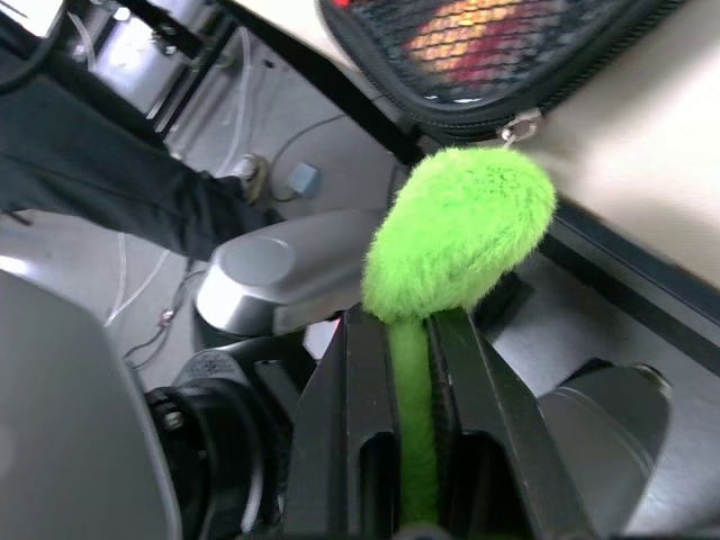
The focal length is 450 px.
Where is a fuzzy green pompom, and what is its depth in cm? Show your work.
Location: (474, 208)
Opposite edges: (405, 317), (511, 151)
Span in the image = sqrt((511 - 405)**2 + (317 - 151)**2) = 197 px
Physical span ~ 3.5 cm
Depth = focal length * physical span / span in the image = 450 * 3.5 / 197 = 8.0 cm
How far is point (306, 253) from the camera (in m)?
0.35
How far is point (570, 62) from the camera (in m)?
0.13
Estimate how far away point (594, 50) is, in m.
0.13
